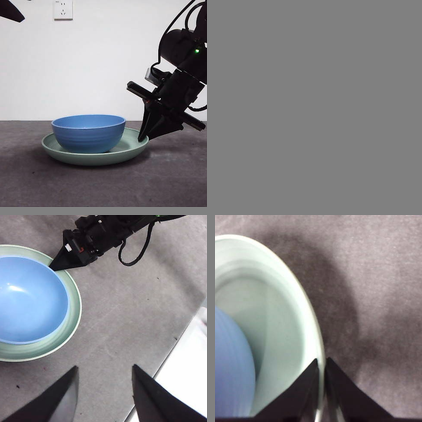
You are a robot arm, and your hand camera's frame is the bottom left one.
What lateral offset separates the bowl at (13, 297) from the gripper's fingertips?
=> Left 15.3 centimetres
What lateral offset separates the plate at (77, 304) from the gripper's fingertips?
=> Left 5.1 centimetres
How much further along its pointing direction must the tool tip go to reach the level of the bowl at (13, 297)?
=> 22.2 centimetres
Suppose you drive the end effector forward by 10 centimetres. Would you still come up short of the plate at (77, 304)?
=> Yes
